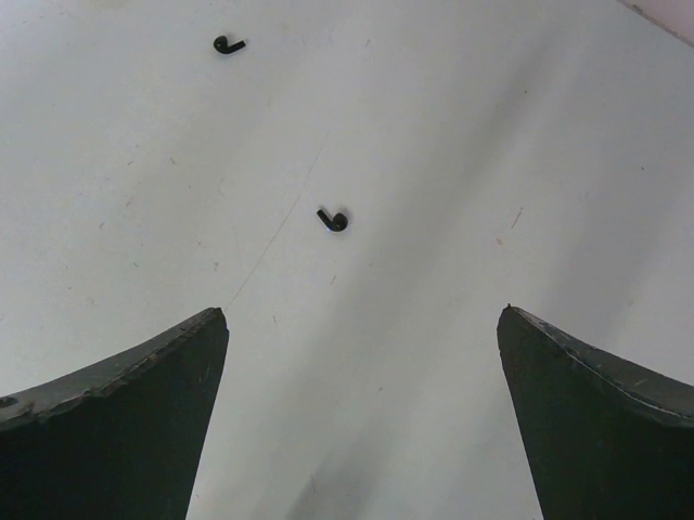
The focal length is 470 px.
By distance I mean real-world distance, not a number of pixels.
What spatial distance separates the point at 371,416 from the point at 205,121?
0.315m

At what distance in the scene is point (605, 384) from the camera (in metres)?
0.084

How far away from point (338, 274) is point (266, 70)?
0.723 ft

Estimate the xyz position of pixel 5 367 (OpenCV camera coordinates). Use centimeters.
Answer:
(-27.8, 8.8, 38.7)

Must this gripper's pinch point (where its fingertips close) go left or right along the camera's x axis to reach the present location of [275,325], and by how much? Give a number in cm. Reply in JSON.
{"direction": "left", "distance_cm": 6.7}

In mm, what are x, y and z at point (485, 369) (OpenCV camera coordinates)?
(126, 100, 419)

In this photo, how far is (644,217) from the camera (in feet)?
1.544

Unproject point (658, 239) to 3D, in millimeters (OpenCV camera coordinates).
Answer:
(322, -21, 466)

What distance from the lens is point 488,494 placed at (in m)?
0.394

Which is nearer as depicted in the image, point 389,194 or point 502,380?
point 502,380

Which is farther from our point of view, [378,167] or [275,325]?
[378,167]

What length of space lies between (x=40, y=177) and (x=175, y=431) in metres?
0.410

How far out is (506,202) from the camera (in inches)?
18.12

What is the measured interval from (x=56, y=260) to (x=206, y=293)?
0.131 meters

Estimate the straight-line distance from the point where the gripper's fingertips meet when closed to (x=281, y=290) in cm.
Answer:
27.9

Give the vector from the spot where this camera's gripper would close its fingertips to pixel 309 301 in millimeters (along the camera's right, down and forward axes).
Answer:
(-38, 20, 271)

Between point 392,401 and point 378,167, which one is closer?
point 392,401

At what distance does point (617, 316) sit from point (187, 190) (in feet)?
1.403

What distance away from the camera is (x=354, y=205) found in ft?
1.462

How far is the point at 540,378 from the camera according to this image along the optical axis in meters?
0.113

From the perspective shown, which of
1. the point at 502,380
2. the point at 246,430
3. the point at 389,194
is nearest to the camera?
the point at 246,430

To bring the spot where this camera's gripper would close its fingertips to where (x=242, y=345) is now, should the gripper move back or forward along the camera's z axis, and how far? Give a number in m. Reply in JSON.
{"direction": "forward", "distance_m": 0.257}

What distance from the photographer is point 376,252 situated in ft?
1.432

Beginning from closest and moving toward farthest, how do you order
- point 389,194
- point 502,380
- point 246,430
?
point 246,430, point 502,380, point 389,194

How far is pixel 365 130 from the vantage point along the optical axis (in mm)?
465

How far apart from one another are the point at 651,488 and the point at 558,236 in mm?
424

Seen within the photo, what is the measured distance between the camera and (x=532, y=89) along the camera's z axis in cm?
49.5
